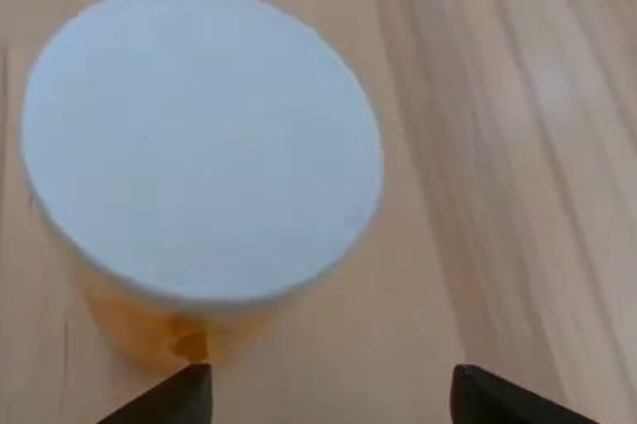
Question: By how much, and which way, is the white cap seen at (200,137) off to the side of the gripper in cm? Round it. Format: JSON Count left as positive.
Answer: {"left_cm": 2}

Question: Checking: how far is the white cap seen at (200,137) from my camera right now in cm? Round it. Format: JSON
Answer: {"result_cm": 7}

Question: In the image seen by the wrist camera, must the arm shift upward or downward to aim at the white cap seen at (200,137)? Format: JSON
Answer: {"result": "up"}

